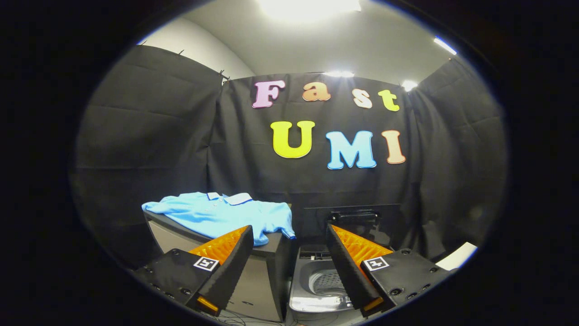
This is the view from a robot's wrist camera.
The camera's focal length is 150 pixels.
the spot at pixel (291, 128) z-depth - 105.4 centimeters
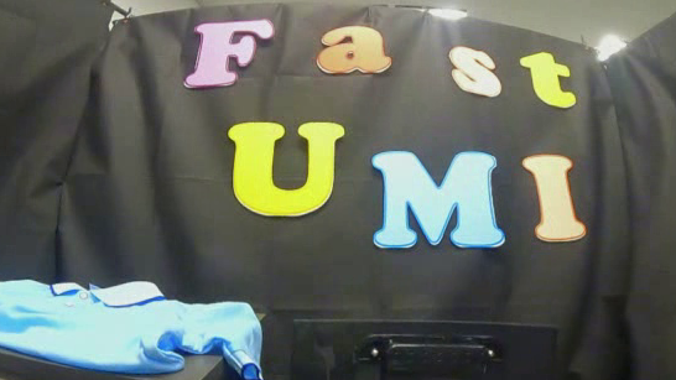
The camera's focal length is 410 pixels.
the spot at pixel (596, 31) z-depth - 228.9 centimeters
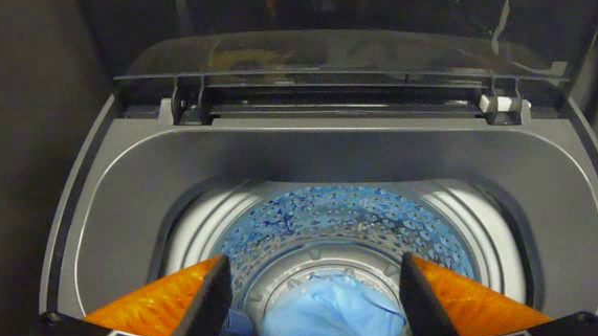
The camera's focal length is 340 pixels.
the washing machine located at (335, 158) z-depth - 25.3 centimeters
